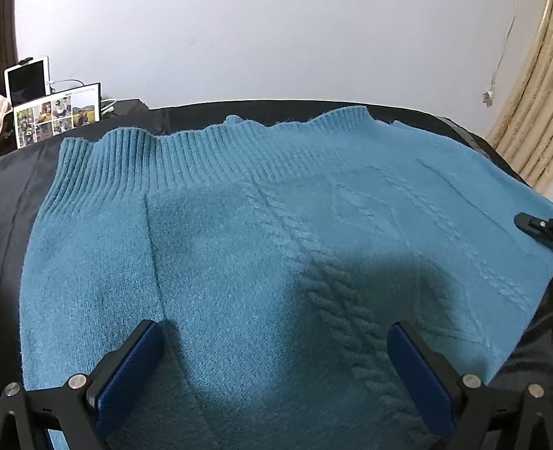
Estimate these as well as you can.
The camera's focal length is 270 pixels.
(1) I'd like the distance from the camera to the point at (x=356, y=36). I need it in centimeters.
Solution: 66.6 cm
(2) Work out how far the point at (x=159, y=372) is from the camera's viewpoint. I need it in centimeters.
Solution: 9.5 cm
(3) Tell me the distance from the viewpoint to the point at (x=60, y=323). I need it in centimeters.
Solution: 9.7 cm
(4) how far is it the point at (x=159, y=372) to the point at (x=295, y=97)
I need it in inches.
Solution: 34.4 in
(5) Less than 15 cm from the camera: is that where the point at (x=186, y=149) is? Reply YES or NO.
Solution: NO
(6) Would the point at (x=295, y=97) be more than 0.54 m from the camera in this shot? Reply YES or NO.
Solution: YES
